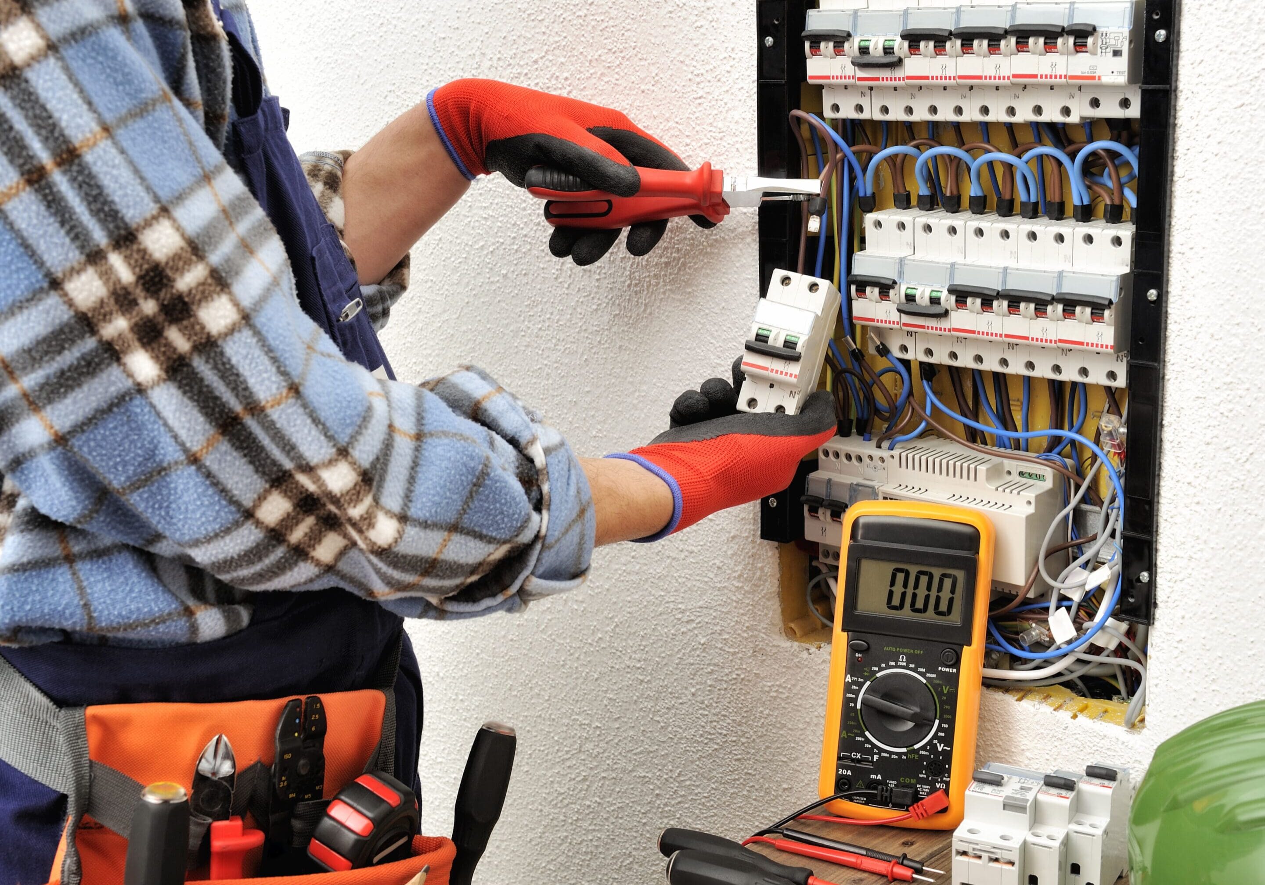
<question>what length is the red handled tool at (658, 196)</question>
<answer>about 17.5 cm</answer>
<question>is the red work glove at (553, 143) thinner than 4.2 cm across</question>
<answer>no</answer>
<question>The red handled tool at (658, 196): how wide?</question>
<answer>about 2.9 cm</answer>
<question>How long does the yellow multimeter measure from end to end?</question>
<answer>about 18.8 cm</answer>
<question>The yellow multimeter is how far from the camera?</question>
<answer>about 110.8 cm</answer>
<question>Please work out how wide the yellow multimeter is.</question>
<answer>about 8.9 cm</answer>
